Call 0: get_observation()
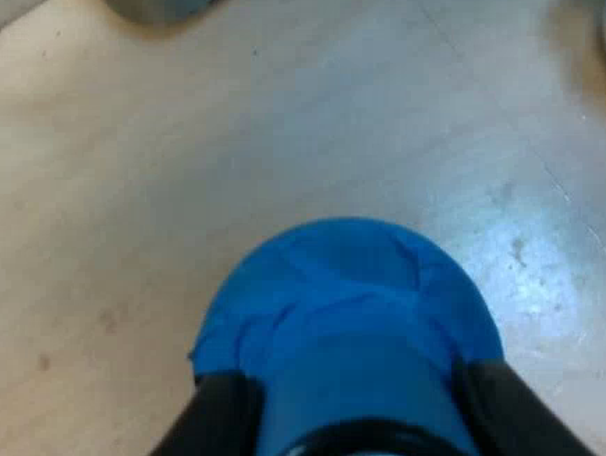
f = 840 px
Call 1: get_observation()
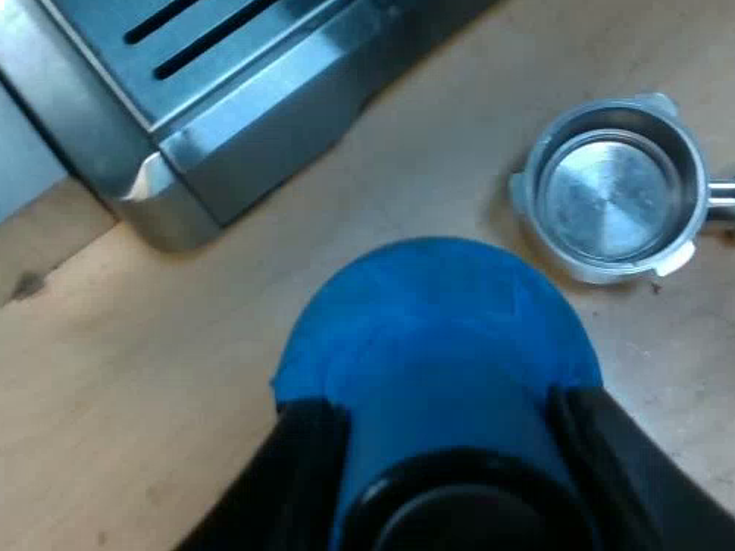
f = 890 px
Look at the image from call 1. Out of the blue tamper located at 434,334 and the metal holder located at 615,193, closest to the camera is the blue tamper.
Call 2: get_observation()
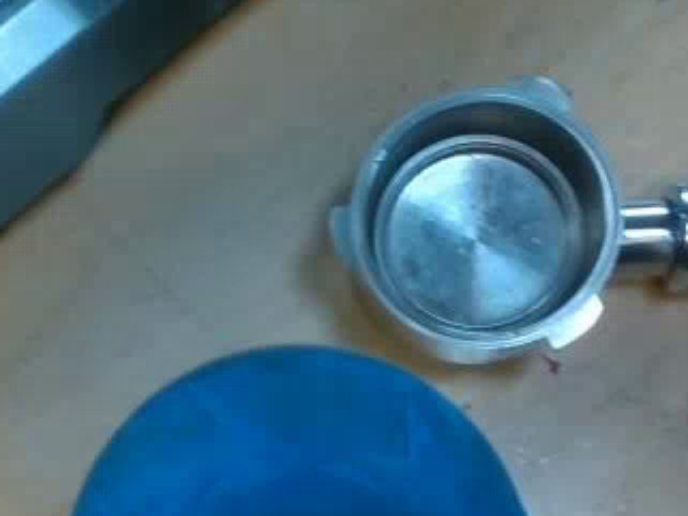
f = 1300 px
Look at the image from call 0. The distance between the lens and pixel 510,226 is 237 millimeters.
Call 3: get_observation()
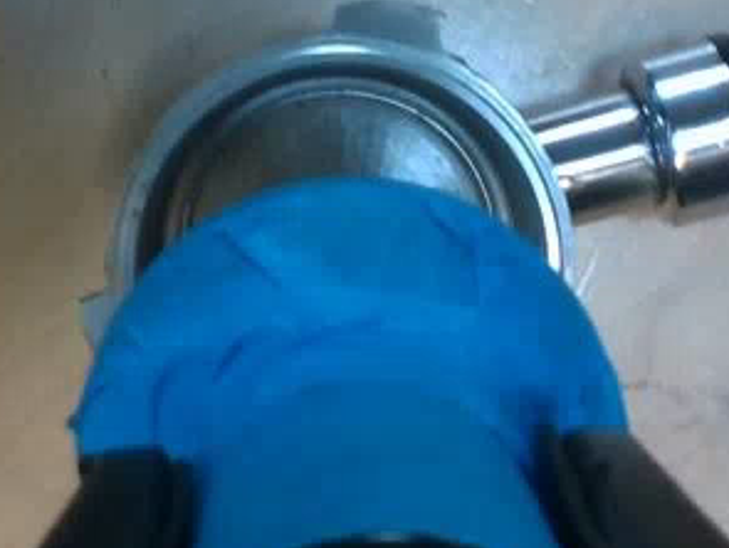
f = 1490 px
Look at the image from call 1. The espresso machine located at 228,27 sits 286 millimeters from the camera.
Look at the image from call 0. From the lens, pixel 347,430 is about 81 millimeters away.
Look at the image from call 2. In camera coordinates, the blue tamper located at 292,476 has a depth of 122 millimeters.
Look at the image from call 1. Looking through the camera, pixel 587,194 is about 306 millimeters away.
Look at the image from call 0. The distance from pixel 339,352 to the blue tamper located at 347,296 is 21 millimeters.
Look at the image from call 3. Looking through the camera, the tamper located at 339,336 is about 121 millimeters away.
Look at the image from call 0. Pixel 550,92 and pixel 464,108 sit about 25 millimeters from each other.
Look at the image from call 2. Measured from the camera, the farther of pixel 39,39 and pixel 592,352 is pixel 592,352.
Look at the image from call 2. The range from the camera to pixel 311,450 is 125 millimeters.
